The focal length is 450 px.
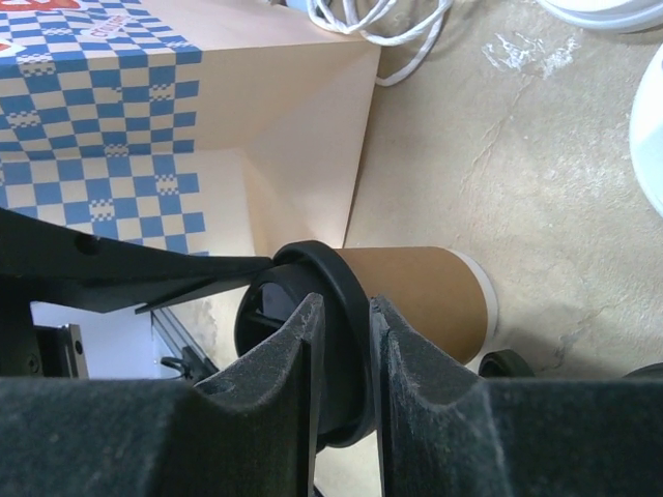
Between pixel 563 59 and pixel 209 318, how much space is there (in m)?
0.507

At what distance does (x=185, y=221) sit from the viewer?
0.874 ft

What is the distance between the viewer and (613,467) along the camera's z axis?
0.029m

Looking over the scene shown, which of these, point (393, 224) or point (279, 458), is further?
point (393, 224)

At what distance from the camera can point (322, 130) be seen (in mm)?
277

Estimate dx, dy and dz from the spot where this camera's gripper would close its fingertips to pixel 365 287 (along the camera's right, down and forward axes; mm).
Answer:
(8, -3, 20)

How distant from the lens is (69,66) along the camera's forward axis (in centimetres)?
18.8

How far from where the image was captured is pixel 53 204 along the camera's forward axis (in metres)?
0.239

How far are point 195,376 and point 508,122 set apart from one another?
0.553m

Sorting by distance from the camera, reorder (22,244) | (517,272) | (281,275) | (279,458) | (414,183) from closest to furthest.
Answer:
(279,458)
(22,244)
(281,275)
(517,272)
(414,183)

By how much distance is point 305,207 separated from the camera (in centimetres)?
30.5

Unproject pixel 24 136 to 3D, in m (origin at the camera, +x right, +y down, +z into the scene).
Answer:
(-0.144, -0.053, 0.216)

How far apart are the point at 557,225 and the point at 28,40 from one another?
24.1cm

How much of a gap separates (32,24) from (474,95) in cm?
21.5

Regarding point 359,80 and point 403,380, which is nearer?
point 403,380

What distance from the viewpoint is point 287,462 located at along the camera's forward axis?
7.4 centimetres

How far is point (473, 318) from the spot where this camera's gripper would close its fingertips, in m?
0.083

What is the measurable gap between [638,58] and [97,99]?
0.737 ft

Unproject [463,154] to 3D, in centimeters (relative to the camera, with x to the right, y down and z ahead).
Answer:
(6.7, -4.8, 22.7)

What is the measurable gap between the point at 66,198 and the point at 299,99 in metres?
0.137

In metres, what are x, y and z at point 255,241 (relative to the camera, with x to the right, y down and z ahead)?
(-0.047, -0.004, 0.282)

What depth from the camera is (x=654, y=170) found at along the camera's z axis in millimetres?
137

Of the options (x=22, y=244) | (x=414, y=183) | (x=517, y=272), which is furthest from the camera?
(x=414, y=183)

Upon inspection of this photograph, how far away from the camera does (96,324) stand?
78.5 centimetres

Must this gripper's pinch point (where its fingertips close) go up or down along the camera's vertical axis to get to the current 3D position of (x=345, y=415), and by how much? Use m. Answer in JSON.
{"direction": "down", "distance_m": 0.044}

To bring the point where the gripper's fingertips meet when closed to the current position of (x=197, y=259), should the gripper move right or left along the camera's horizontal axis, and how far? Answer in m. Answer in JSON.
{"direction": "left", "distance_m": 0.057}

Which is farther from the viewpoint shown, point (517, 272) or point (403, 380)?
point (517, 272)
